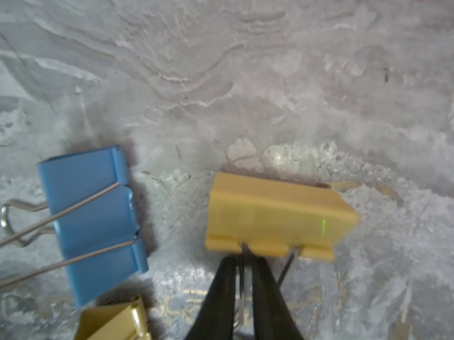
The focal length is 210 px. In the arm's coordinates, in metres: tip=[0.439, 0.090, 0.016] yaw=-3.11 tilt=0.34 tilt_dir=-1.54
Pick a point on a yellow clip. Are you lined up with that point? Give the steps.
Yellow clip: at (275, 216)
Going straight down, the gripper lands at: (247, 262)
Offset right in the image ≈ 0.010 m
Offset up in the image ≈ 0.031 m
Image right, in the arm's axes = (cos(yaw), sin(yaw)) = (cos(-3.11), sin(-3.11)) = (-1.000, -0.032)
Image up, in the arm's axes = (-sin(yaw), cos(yaw)) = (0.032, -1.000)
Move = offset right × image right + offset up × image up = 0.010 × (-1.000, -0.032) + 0.031 × (0.032, -1.000) = (-0.009, -0.031) m
Target = tip + move = (0.439, 0.090) + (-0.009, -0.031) = (0.430, 0.059) m
Length of the move = √((-0.009)² + (-0.031)²) = 0.032 m
Lined up (within 0.02 m)? 0.032 ≥ 0.02, so no
